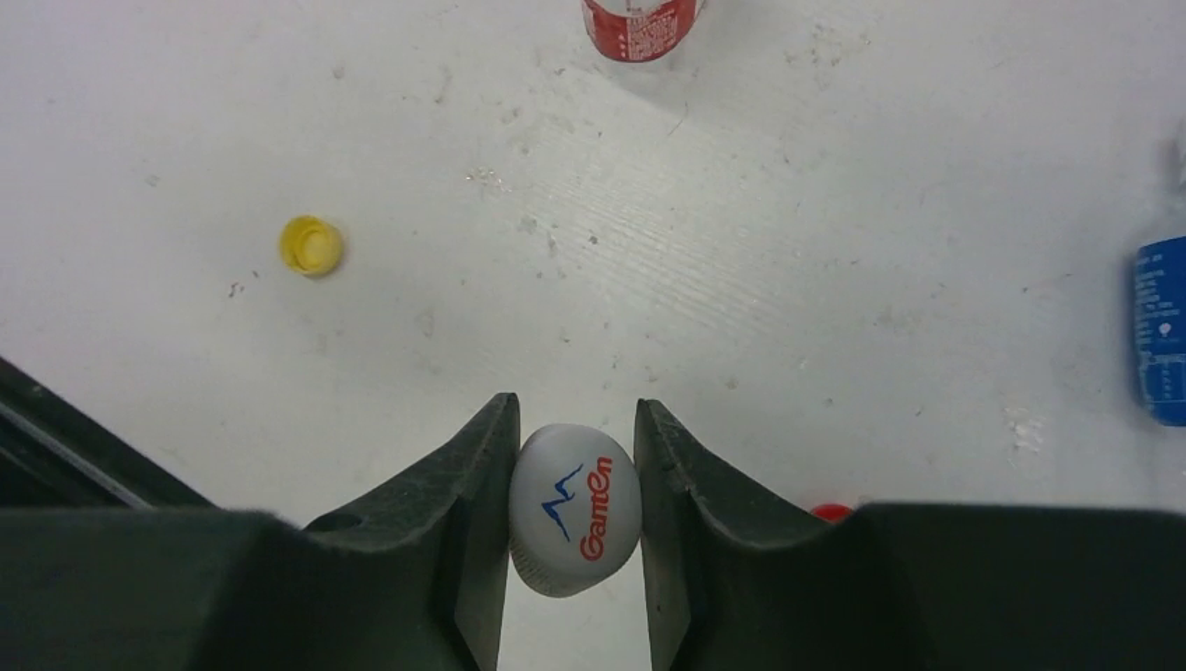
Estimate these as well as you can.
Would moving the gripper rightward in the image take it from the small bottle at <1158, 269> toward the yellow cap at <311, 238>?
no

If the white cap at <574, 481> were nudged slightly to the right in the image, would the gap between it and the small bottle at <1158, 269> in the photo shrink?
yes

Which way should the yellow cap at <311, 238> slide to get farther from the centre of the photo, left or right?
left

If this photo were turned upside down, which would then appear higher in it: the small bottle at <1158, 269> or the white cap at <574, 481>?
the white cap

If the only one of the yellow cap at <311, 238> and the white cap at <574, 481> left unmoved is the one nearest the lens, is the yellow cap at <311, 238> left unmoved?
no

